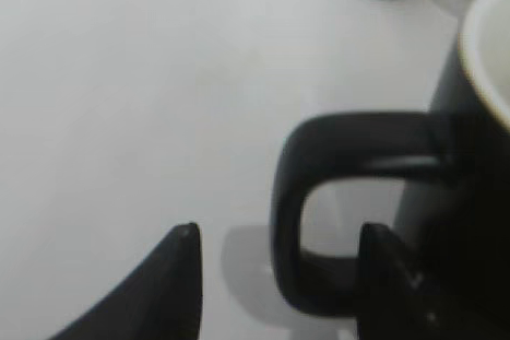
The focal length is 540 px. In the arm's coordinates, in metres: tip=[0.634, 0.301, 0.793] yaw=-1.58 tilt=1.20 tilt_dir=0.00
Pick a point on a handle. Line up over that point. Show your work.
Handle: at (407, 145)
Going straight down, the gripper lands at: (277, 278)
Gap right in the picture ≈ 0.023 m
Gap up in the picture ≈ 0.001 m
Picture right, in the arm's axes = (cos(yaw), sin(yaw)) = (cos(-1.58), sin(-1.58)) = (-0.009, -1.000)
Picture up, in the arm's axes = (-sin(yaw), cos(yaw)) = (1.000, -0.009)
Move = gap right × picture right + gap up × picture up = 0.023 × (-0.009, -1.000) + 0.001 × (1.000, -0.009) = (0.001, -0.023) m
Target = tip + move = (0.634, 0.301) + (0.001, -0.023) = (0.635, 0.278) m
Length of the move = √(0.001² + (-0.023)²) = 0.023 m
Already lined up (within 0.02 m)? 0.023 ≥ 0.02, so no
